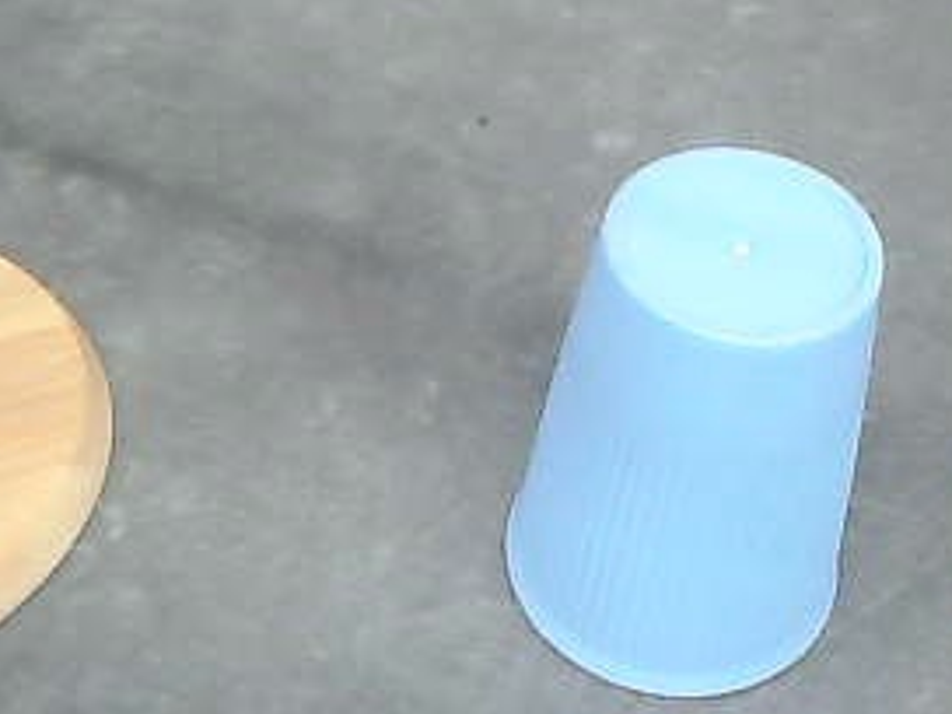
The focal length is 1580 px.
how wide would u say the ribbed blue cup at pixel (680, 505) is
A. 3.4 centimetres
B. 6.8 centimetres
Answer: B
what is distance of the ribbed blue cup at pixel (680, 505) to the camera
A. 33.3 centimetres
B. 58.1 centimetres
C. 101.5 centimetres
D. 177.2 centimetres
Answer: A
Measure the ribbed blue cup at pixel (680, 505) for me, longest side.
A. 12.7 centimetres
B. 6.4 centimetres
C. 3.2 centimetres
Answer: A
